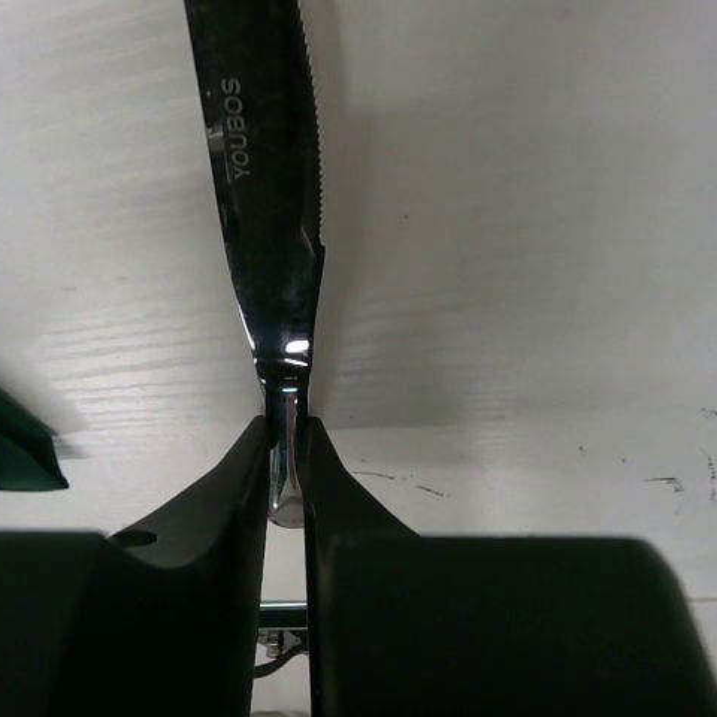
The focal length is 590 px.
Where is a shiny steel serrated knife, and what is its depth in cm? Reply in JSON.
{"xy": [248, 44], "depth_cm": 6.8}
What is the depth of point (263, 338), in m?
0.108
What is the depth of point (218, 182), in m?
0.081
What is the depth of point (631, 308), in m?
0.111
